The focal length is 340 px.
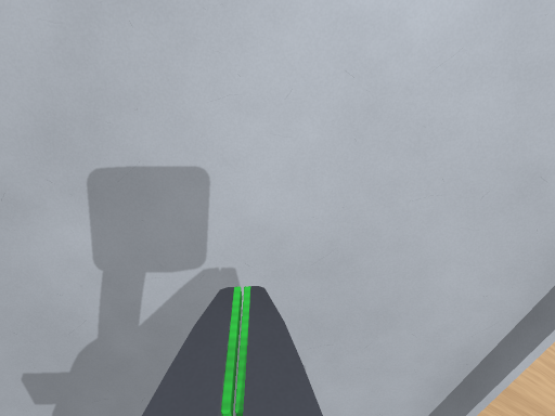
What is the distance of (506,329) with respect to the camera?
0.143 meters

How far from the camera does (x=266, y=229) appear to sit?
0.127m

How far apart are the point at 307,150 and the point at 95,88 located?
7.1 centimetres

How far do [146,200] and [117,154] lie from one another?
0.062 ft

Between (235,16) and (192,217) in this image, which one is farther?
(192,217)

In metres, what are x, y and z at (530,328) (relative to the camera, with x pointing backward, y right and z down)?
(-0.136, 0.101, 0.048)

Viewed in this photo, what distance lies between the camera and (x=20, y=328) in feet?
0.485

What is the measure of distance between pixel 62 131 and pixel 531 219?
0.550 ft

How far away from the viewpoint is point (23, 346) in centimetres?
15.2

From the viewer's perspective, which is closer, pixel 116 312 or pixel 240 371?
pixel 240 371

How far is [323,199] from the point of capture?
4.82 inches

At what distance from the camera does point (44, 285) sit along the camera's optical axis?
5.47 inches

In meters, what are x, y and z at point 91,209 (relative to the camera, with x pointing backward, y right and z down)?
(-0.126, -0.068, 0.001)

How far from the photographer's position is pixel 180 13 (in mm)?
101

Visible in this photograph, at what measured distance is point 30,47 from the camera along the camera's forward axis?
0.105 m

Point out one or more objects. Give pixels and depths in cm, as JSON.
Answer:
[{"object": "tray", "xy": [276, 190], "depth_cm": 12.1}]

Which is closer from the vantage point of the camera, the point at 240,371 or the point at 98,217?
the point at 240,371

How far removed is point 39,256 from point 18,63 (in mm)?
71
